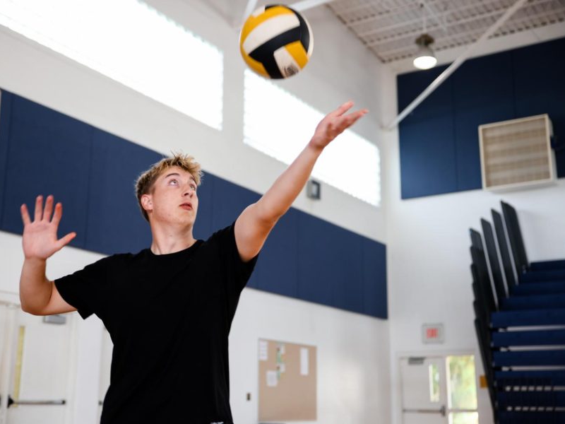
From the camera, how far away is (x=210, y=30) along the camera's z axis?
952cm

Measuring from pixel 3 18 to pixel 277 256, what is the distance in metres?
5.06

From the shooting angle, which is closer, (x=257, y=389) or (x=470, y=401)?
(x=257, y=389)

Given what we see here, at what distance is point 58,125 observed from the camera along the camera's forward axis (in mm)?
7159

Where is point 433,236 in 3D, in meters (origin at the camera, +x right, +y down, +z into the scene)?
(2.74, 0.44, 13.10)

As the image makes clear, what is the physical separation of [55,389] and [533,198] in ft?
28.2

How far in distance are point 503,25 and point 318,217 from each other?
493cm

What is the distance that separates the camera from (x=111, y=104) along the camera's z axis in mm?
7841

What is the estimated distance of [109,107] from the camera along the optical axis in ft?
25.7

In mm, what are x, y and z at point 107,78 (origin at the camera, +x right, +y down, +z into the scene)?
(-1899, -1454, 7821)

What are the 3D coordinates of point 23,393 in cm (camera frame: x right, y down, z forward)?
(-237, 166, 659)

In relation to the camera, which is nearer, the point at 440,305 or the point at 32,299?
the point at 32,299

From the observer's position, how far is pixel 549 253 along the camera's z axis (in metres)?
12.0

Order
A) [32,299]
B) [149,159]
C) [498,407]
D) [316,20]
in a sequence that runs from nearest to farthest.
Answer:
1. [32,299]
2. [149,159]
3. [498,407]
4. [316,20]

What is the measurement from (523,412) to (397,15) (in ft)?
22.4

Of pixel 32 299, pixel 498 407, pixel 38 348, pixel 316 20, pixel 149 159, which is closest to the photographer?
pixel 32 299

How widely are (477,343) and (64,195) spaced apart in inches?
310

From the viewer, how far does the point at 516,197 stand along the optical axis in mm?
12451

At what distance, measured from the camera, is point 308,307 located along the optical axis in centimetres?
1105

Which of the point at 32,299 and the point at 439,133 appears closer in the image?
the point at 32,299

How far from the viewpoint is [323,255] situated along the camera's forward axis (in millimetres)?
11559

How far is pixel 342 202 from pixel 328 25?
10.1ft

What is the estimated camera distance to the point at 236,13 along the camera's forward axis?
10077 millimetres
